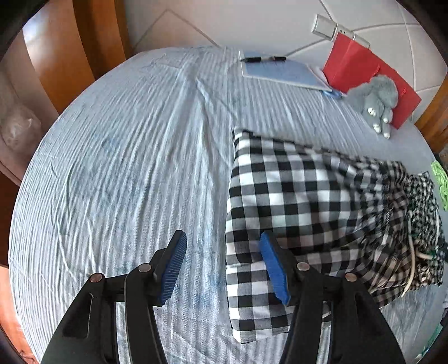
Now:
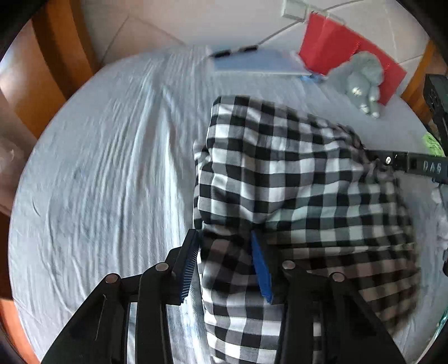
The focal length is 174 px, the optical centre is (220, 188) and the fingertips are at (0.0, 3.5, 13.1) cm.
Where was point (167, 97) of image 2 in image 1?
[201, 89]
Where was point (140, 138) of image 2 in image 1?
[174, 120]
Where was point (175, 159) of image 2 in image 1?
[208, 145]
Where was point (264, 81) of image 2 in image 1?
[289, 91]
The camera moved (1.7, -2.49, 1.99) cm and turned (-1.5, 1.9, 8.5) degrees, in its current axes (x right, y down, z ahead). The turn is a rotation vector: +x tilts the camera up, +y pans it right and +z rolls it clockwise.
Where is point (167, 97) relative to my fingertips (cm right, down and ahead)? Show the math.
Match in image 1: (201, 89)
Lens distortion: too large to triangulate
Depth ≈ 23.2 cm
Right of the camera ≈ -8.2 cm
Down from the camera ≈ -14.0 cm
Offset = (right, down, depth) - fingertips = (-8.2, -14.0, 23.2) - (0.0, 3.5, 13.1) = (-8.2, -17.5, 10.1) cm
If I closed now, would that point be between the fingertips? no
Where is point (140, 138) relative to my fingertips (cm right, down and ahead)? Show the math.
Match in image 1: (174, 120)
Lens distortion: too large to triangulate
Depth ≈ 19.8 cm
Right of the camera ≈ -10.1 cm
Down from the camera ≈ -6.4 cm
Offset = (right, down, depth) - fingertips = (-10.1, -6.4, 19.8) - (0.0, 3.5, 13.1) = (-10.1, -9.9, 6.7) cm
If I closed now, would that point be between the fingertips? no
